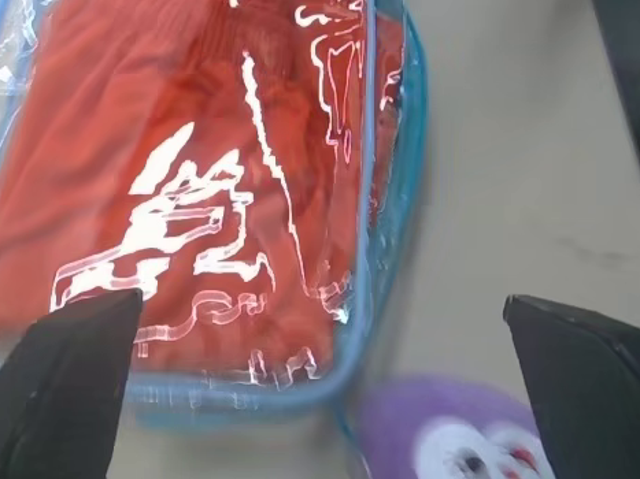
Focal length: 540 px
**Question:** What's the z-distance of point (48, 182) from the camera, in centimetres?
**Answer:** 21.1 cm

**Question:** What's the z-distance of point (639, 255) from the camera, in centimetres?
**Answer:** 21.8 cm

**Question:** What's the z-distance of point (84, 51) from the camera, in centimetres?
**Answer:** 24.0 cm

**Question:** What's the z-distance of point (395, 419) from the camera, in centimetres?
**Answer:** 18.3 cm

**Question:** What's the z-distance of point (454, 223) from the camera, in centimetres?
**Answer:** 22.6 cm

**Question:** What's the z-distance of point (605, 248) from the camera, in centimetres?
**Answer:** 22.0 cm

